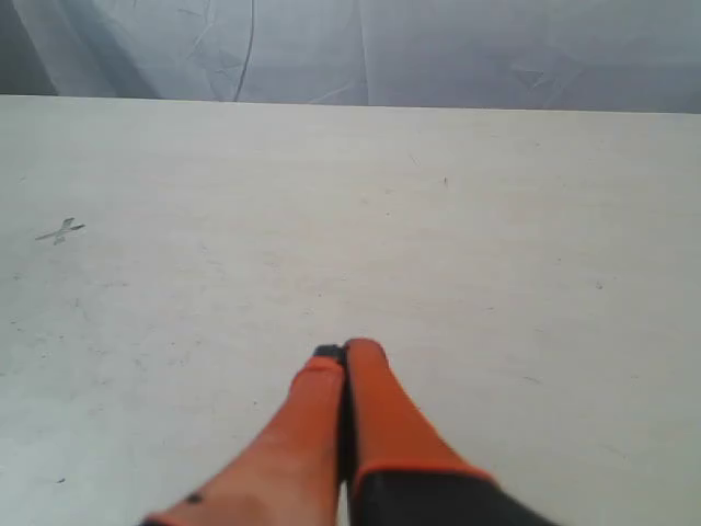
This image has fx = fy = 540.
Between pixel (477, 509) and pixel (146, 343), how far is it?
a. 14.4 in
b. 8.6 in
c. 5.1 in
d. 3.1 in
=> a
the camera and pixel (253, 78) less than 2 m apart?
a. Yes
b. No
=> a
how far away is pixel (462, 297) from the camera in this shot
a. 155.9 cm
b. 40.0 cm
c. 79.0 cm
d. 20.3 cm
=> b
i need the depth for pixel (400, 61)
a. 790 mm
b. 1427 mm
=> a
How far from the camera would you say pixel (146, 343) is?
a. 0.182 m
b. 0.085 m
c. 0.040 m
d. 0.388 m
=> d
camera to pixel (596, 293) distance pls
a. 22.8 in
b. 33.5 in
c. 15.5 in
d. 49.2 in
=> c
